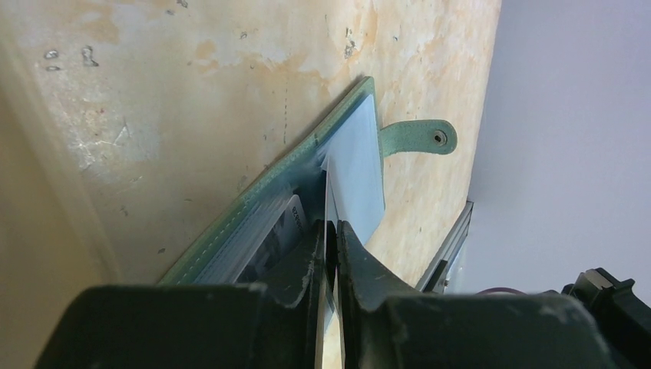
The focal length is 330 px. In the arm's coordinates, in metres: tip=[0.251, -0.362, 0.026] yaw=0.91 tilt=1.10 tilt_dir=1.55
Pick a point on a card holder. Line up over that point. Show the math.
Card holder: at (295, 176)
Where the gripper would land: (302, 219)
Error right in the picture ≈ -0.010 m
Error up in the picture ≈ 0.025 m
Picture right, in the arm's axes = (cos(yaw), sin(yaw)) = (cos(0.91), sin(0.91)) = (0.614, 0.790)
Picture up, in the arm's axes = (-sin(yaw), cos(yaw)) = (-0.790, 0.614)
Move = error right × picture right + error up × picture up = -0.010 × (0.614, 0.790) + 0.025 × (-0.790, 0.614) = (-0.026, 0.007) m
Goal = tip + move = (0.251, -0.362) + (-0.026, 0.007) = (0.225, -0.355) m
Length of the move = √((-0.026)² + 0.007²) = 0.027 m
Lined up already (within 0.02 m)? 0.027 ≥ 0.02, so no
